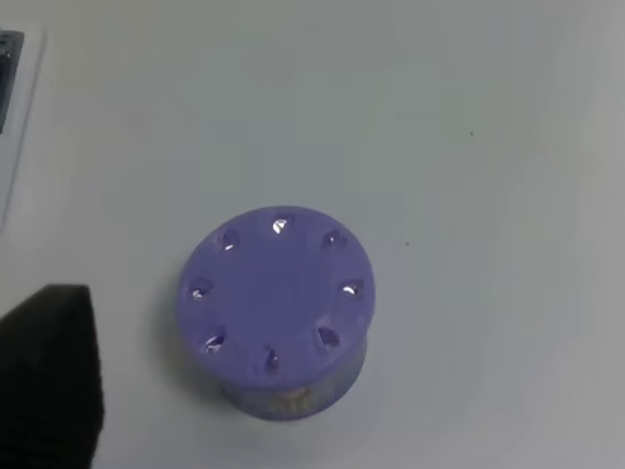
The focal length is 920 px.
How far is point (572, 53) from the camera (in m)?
0.500
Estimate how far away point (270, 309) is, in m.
0.349
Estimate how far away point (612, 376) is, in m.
0.392
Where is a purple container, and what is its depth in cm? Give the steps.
Pixel: (275, 303)
Endpoints: (275, 207), (275, 418)
Apparent size = 418 - 207 = 211 px
Physical size: about 8.4 cm
Depth = focal length * physical size / apparent size = 920 * 8.4 / 211 = 36.6 cm
